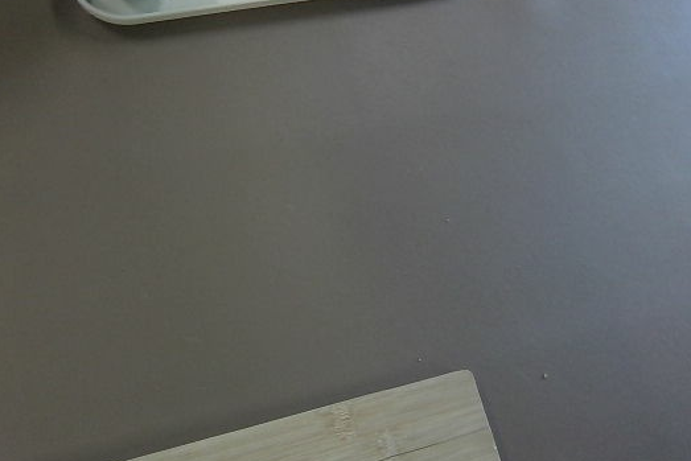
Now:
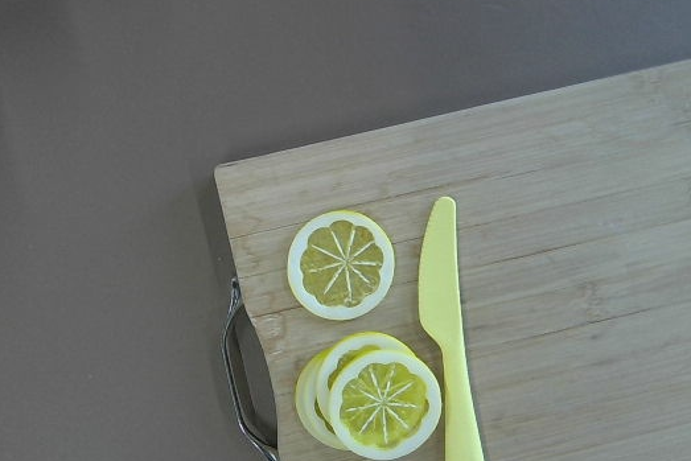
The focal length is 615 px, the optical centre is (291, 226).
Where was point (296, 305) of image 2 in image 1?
out of view
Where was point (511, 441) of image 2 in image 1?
out of view
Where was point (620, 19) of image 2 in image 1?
[316, 349]
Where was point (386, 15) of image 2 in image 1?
[72, 349]
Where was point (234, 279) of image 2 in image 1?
out of view
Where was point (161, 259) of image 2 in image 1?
out of view
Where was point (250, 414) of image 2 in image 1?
out of view
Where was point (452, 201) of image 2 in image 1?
out of view
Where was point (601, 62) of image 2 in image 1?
[299, 395]
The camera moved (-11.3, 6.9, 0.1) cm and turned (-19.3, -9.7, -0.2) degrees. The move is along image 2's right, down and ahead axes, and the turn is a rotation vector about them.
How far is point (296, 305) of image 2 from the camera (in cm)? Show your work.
In image 1: out of view, so can't triangulate
Depth by eye ≈ 33.0 cm
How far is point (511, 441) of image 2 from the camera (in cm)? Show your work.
In image 1: out of view, so can't triangulate
Depth by eye ≈ 33.7 cm
